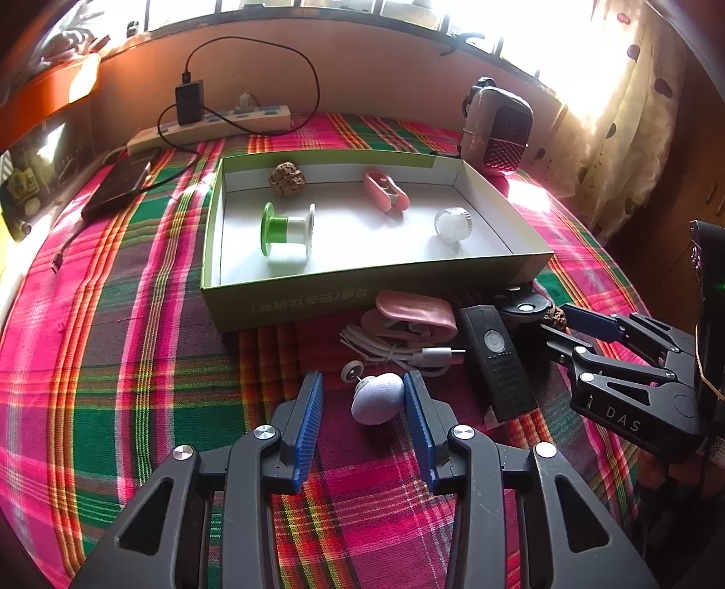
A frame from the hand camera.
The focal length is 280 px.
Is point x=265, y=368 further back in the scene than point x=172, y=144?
no
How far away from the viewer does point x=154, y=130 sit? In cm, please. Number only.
27.2
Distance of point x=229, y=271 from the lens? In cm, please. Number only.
15.9
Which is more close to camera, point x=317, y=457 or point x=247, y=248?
point x=317, y=457
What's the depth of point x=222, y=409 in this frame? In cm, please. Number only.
11.2
